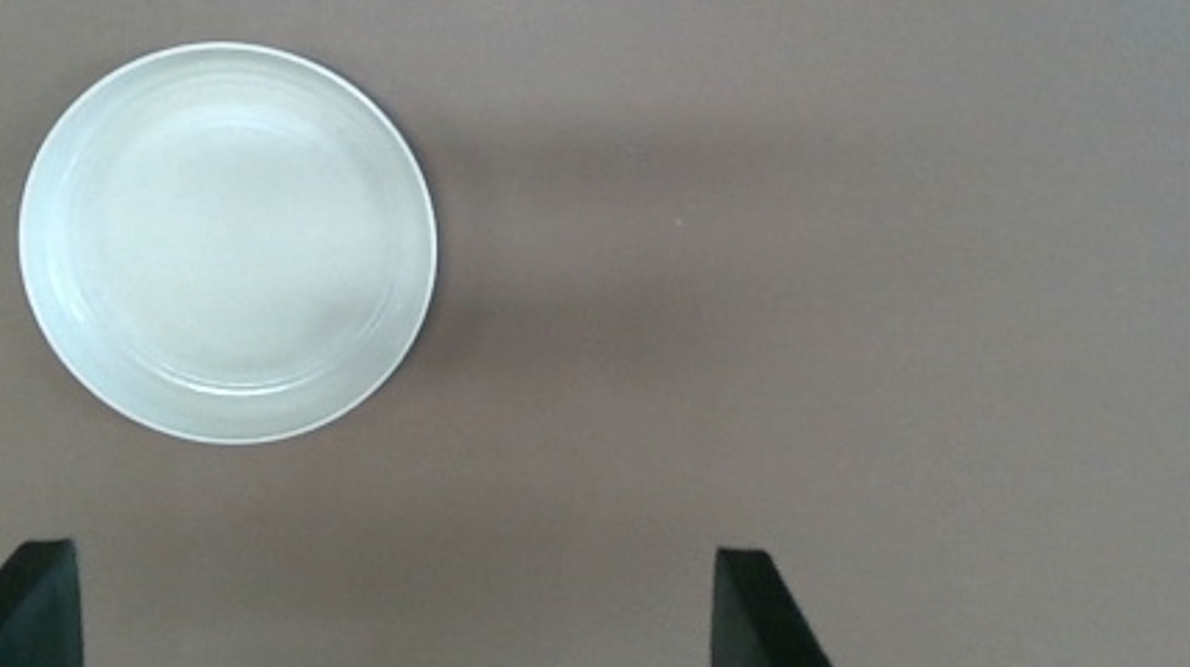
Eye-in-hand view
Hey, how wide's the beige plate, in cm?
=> 19.9 cm.
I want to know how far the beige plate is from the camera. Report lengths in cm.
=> 53.5 cm.
